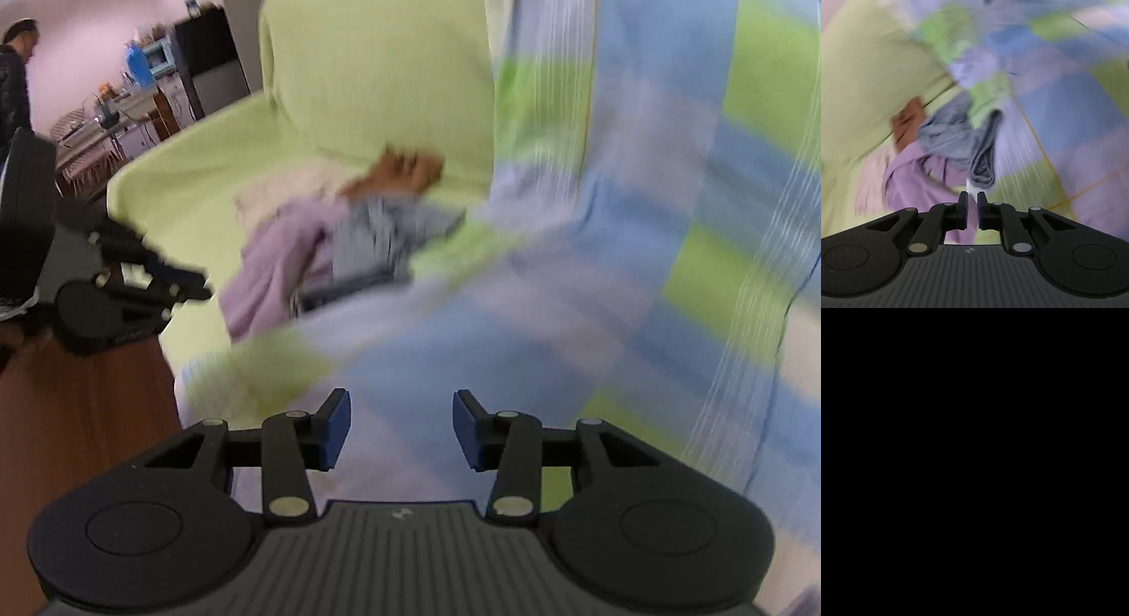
**Question:** Checking: how far is the checked blanket at <1077, 118> from my camera right now? Give it in inches. Roughly is fine.
**Answer:** 9 in.

**Question:** What's the as-the-crow-flies distance from the grey garment at <947, 137> to the surface at <911, 96>? Give it in inches. Roughly is fine.
**Answer:** 9 in.

**Question:** What's the 3D distance the checked blanket at <1077, 118> to the light green sofa at <852, 83>? Give it in inches. Roughly is fine.
**Answer:** 23 in.

**Question:** Along the viewing direction, how far away is the light green sofa at <852, 83>? Give it in inches. Roughly is fine.
**Answer:** 16 in.

**Question:** Work out how far the surface at <895, 222> is from the surface at <988, 153>. Give it in inches. Roughly is fine.
**Answer:** 8 in.

**Question:** Which is the closer of the two, the surface at <881, 97> or the grey garment at <947, 137>?
**Answer:** The grey garment at <947, 137>.

